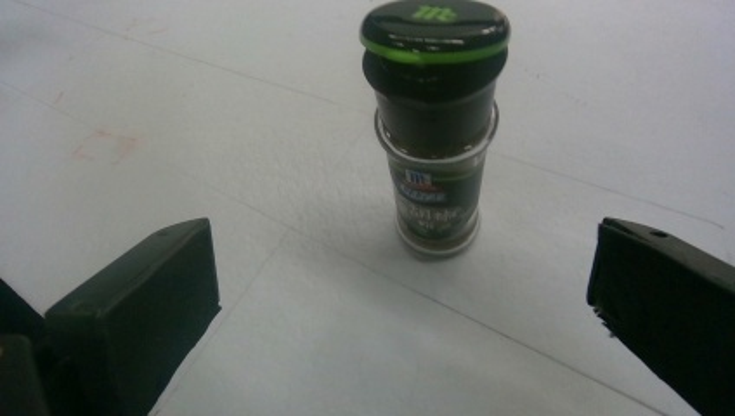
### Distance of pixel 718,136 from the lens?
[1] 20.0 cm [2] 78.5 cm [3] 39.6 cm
[1] 20.0 cm

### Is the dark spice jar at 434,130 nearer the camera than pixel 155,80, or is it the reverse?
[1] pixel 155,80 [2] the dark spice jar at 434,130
[2] the dark spice jar at 434,130

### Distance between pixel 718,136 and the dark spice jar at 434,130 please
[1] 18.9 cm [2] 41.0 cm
[1] 18.9 cm

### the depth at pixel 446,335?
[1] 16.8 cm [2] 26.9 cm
[1] 16.8 cm

